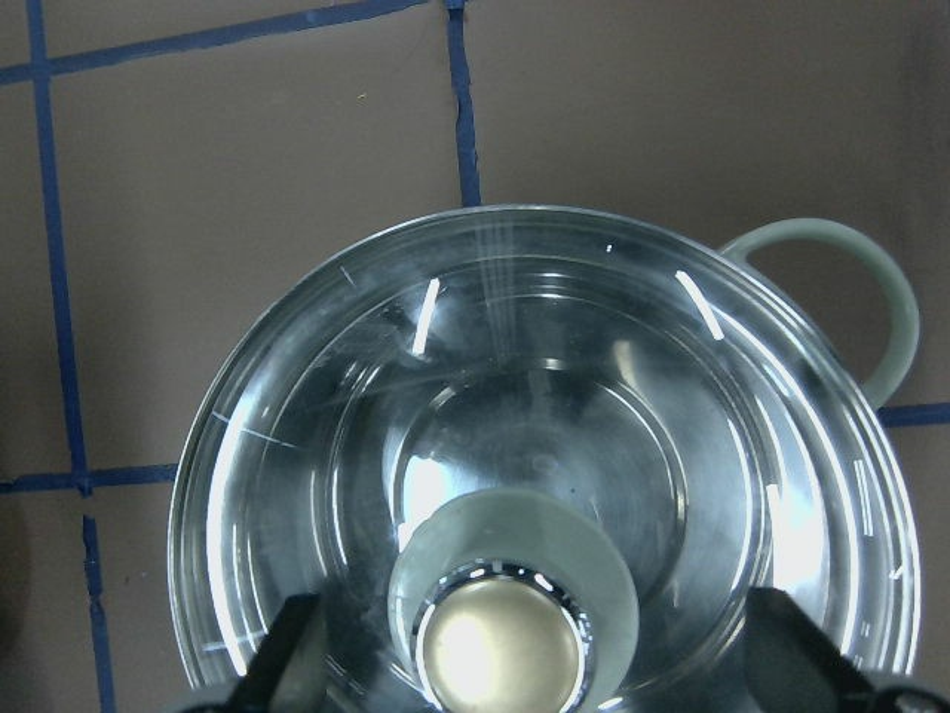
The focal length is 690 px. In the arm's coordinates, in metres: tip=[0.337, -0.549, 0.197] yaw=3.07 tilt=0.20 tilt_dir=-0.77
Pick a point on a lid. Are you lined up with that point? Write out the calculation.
Lid: at (644, 419)
Going straight down, the gripper lands at: (531, 605)
Error right in the image ≈ 0.039 m
Error up in the image ≈ 0.035 m
Image right, in the arm's axes = (cos(yaw), sin(yaw)) = (cos(3.07), sin(3.07)) = (-0.997, 0.072)
Image up, in the arm's axes = (-sin(yaw), cos(yaw)) = (-0.072, -0.997)
Move = error right × image right + error up × image up = 0.039 × (-0.997, 0.072) + 0.035 × (-0.072, -0.997) = (-0.041, -0.032) m
Target = tip + move = (0.337, -0.549) + (-0.041, -0.032) = (0.296, -0.581) m
Distance to move = √((-0.041)² + (-0.032)²) = 0.052 m
Lined up (within 0.02 m)? 0.052 ≥ 0.02, so no
